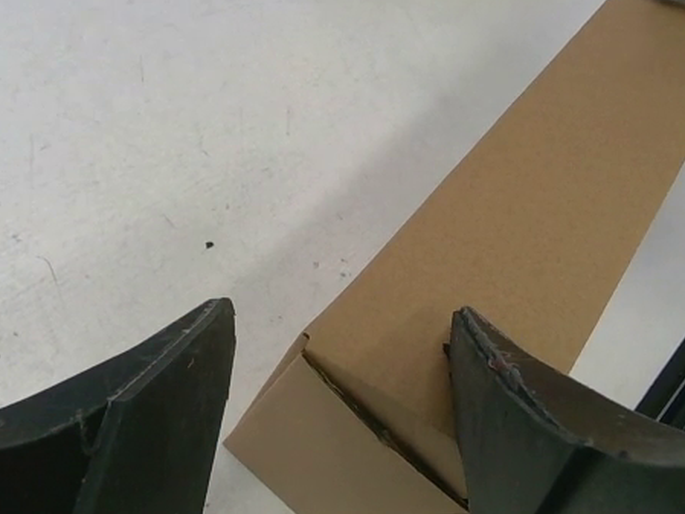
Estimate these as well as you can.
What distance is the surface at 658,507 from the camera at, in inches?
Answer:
about 1.9in
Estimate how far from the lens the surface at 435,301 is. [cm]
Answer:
about 15.9cm
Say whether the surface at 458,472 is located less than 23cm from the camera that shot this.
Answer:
yes
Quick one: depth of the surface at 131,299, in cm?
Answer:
about 32.5cm
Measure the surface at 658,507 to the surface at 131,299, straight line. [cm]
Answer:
about 30.9cm
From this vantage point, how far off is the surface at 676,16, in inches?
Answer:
about 9.3in
